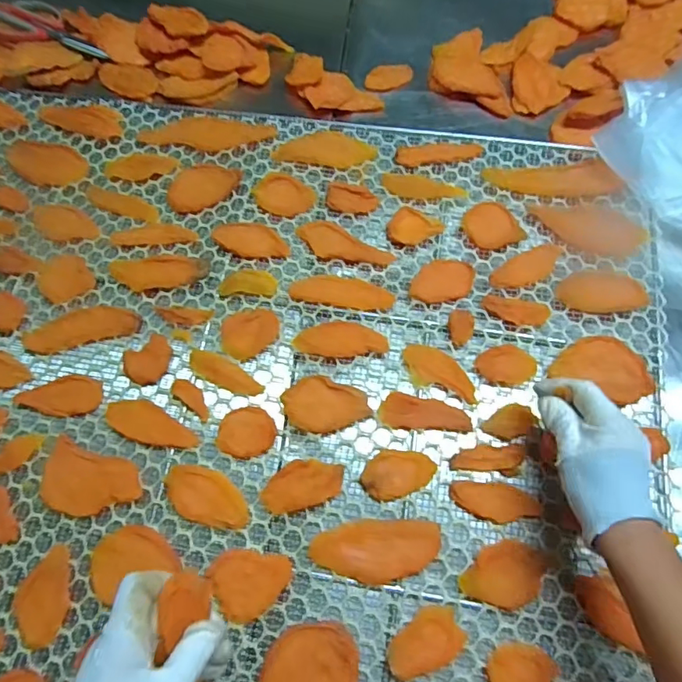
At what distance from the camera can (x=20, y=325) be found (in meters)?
0.563

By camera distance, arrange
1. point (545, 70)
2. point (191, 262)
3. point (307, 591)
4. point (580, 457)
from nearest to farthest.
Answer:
point (580, 457), point (307, 591), point (191, 262), point (545, 70)

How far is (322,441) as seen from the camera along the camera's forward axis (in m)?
0.506

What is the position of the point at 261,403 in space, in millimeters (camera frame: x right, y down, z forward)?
(-82, 63, 522)

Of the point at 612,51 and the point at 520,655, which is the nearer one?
the point at 520,655

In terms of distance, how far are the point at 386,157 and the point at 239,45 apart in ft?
0.827

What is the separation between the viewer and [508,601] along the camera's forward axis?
1.462 ft

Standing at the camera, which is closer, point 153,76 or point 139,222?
point 139,222

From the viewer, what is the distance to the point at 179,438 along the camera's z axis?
1.678ft

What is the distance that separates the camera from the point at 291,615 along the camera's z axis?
45.0 cm

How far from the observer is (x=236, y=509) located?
0.478 meters

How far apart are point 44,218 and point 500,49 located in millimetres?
616

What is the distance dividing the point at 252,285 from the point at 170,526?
0.258 metres

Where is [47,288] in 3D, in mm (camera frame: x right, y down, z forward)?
(-329, -59, 575)

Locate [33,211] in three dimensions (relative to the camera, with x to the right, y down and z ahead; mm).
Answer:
(-363, -153, 605)

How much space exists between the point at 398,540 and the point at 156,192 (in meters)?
0.485

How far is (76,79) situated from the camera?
2.236 feet

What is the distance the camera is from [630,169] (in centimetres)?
58.9

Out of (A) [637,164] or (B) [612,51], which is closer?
(A) [637,164]

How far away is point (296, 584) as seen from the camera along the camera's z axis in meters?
0.459

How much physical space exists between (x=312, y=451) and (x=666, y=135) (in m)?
0.555

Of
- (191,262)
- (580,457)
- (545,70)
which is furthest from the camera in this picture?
(545,70)

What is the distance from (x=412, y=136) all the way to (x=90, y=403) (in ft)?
1.591
